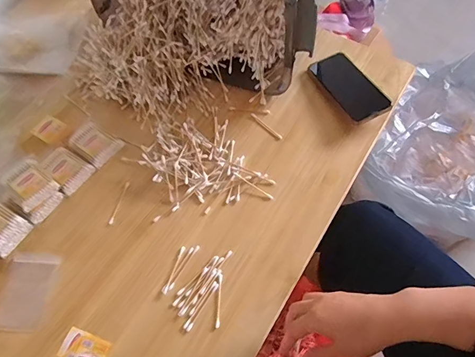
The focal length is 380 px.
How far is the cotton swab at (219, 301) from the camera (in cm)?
52.4
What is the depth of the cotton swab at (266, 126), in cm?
65.6
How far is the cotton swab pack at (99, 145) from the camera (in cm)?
63.1
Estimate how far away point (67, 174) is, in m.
0.601
